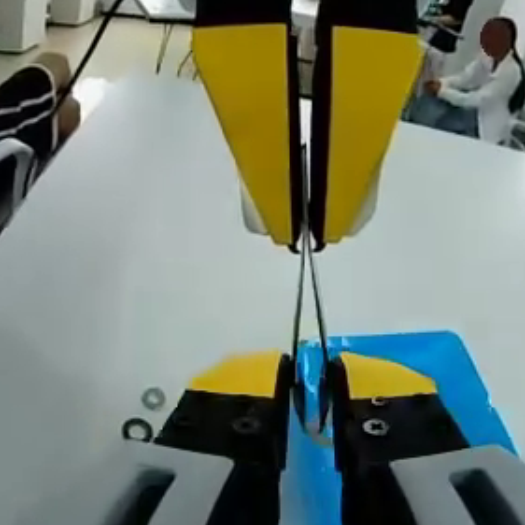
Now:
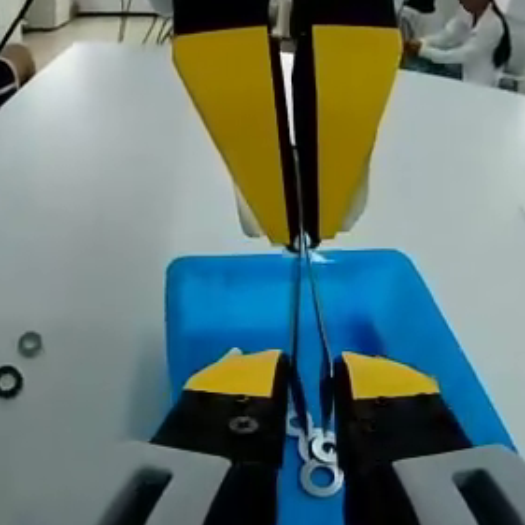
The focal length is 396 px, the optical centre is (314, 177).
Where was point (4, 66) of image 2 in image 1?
[42, 74]
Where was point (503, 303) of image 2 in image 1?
[514, 364]
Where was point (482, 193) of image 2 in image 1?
[502, 265]
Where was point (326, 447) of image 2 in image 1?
hidden
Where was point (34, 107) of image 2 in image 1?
[101, 147]
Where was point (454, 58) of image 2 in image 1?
[471, 102]
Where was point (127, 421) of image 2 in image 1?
hidden
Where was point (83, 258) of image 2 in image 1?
[187, 319]
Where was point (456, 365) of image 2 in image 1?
[488, 416]
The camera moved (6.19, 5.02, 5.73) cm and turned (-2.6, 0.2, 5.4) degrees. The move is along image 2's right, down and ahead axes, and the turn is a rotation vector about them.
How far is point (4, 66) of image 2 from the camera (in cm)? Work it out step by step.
Match in image 1: (42, 74)
Lens distortion: too large to triangulate
Depth by eye ≈ 74.4 cm
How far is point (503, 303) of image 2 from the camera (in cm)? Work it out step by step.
Match in image 1: (514, 364)
Lens distortion: too large to triangulate
Depth by eye ≈ 25.5 cm
